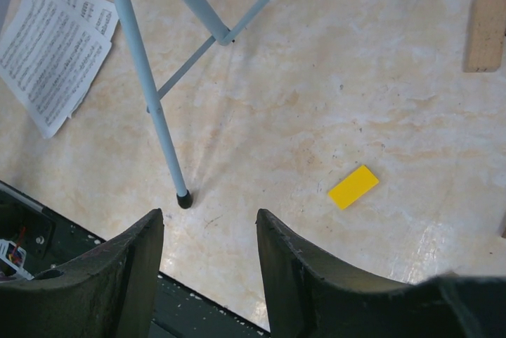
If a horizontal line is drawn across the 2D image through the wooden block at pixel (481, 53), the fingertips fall below it.
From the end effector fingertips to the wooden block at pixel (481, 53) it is 32.9cm.
